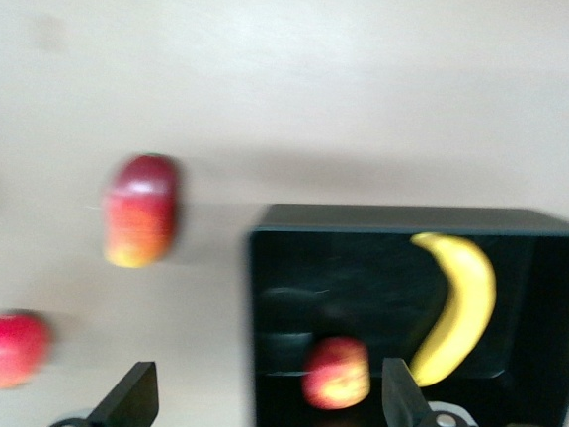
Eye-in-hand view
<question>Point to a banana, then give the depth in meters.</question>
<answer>(457, 308), 0.391 metres</answer>
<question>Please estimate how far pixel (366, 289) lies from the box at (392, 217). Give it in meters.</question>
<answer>~0.116 metres</answer>
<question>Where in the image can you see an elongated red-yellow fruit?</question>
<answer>(139, 211)</answer>
